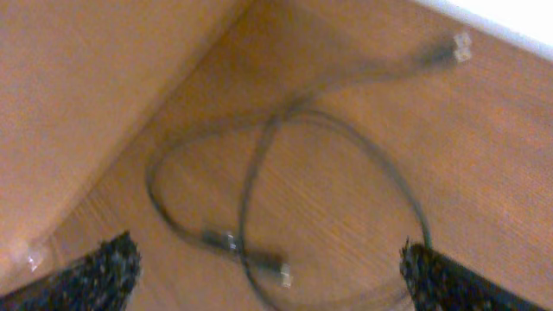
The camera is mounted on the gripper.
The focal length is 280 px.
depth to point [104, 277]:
7.6 cm
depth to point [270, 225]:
23.9 cm
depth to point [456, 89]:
24.1 cm
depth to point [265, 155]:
25.5 cm
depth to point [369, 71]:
25.8 cm
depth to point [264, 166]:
25.3 cm
